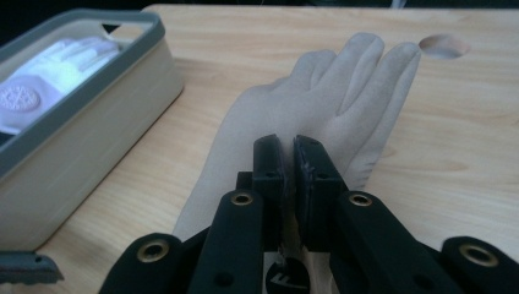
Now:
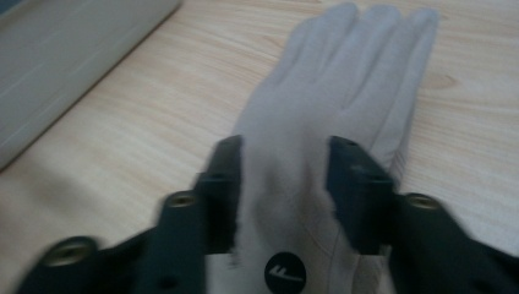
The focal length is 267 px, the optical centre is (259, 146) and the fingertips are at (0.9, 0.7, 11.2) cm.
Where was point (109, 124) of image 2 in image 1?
[133, 197]
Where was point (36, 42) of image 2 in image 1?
[79, 140]
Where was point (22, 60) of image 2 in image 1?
[69, 155]
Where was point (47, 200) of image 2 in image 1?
[85, 262]
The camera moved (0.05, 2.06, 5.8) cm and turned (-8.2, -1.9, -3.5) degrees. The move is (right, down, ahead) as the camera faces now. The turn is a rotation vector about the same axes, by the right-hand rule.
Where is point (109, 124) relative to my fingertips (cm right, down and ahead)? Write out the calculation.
Same point in image 1: (133, 197)
Lens distortion: small
Corrected for the turn = (133, 197) rotated by (8.2, 1.9, 3.5) degrees = (144, 151)
Shift in x = 144 − 109 = 35 px
Pixels from centre = 144 − 259 = -115 px
Depth = (focal length × move right − pixels from centre × move ahead) ÷ shift = (267 × 0.05 − (-115) × 5.8) ÷ 35 = (13.35 − (-667)) ÷ 35 = 680.35 ÷ 35 = 19.4 cm
Right of the camera = (x − centre x) × depth ÷ focal length = (109 − 259) × 19.4 ÷ 267 = -10.9 cm
Down from the camera = (y − centre y) × depth ÷ focal length = (124 − 146) × 19.4 ÷ 267 = -1.6 cm
Offset = (right, down, depth) − fingertips = (-10.9, -1.6, 19.4) − (0.9, 0.7, 11.2) = (-11.8, -2.3, 8.2) cm
Would the fingertips close on that exact spot? no
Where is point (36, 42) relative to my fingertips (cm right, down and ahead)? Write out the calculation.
Same point in image 1: (79, 140)
Lens distortion: small
Corrected for the turn = (79, 140) rotated by (8.2, 1.9, 3.5) degrees = (91, 91)
Shift in x = 91 − 36 = 55 px
Pixels from centre = 91 − 259 = -168 px
Depth = (focal length × move right − pixels from centre × move ahead) ÷ shift = (267 × 0.05 − (-168) × 5.8) ÷ 55 = (13.35 − (-974.4)) ÷ 55 = 987.75 ÷ 55 = 18.0 cm
Right of the camera ≈ -15.2 cm
Down from the camera ≈ -7.1 cm
Offset = (right, down, depth) − fingertips = (-15.2, -7.1, 18.0) − (0.9, 0.7, 11.2) = (-16.1, -7.8, 6.8) cm
Would the fingertips close on that exact spot? no
